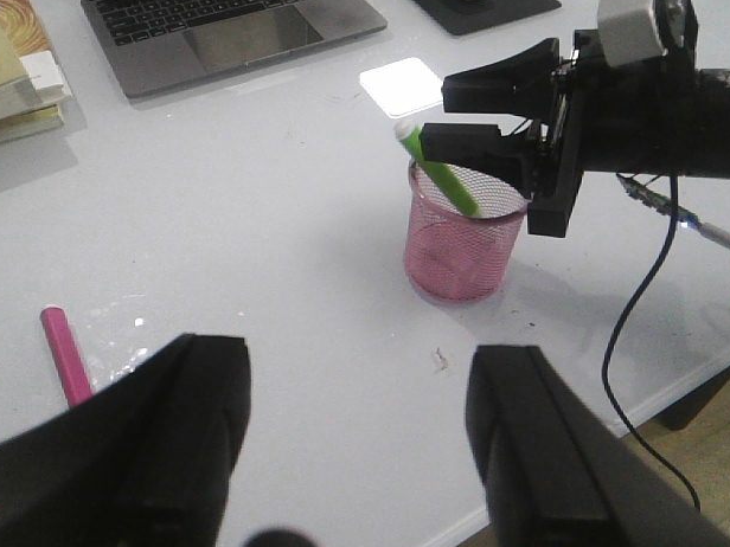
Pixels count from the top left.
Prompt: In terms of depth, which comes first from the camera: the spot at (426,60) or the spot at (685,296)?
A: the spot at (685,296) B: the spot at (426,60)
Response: A

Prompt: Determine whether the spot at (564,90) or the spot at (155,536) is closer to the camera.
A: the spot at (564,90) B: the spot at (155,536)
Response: B

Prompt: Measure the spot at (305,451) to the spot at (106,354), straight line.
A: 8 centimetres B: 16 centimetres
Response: B

